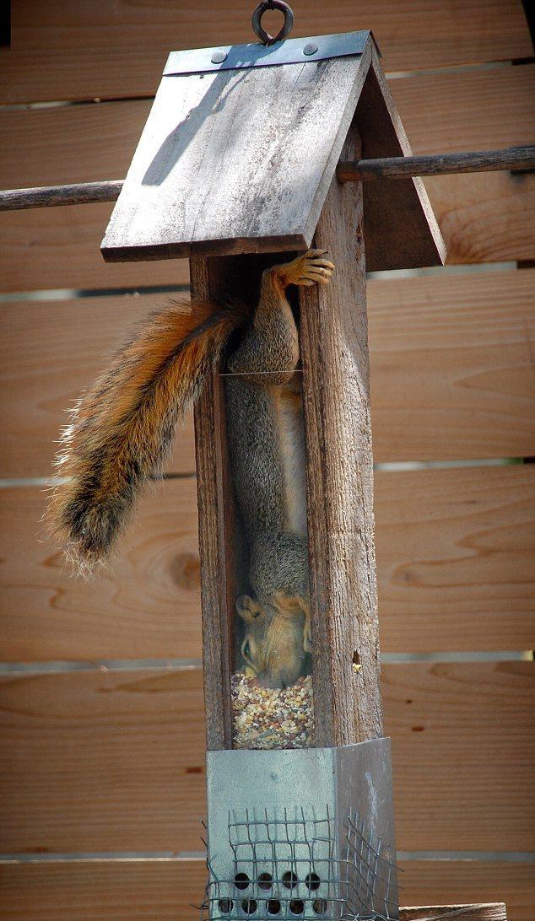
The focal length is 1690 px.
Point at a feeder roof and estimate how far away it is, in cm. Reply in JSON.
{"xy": [267, 157], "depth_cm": 113.9}
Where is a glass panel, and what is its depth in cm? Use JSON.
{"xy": [271, 516], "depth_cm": 119.6}
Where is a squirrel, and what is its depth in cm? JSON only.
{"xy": [254, 438], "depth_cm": 119.8}
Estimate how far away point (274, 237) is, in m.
1.060
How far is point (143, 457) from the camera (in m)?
1.177
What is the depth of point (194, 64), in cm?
124.8
